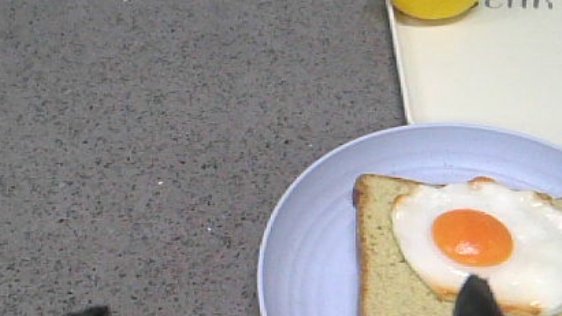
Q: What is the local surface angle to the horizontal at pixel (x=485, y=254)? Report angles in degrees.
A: 9
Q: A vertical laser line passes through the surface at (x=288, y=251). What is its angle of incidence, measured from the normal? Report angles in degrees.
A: 43
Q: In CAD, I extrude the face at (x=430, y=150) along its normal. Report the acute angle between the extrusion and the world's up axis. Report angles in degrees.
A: 46
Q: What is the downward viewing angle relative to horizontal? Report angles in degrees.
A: 44
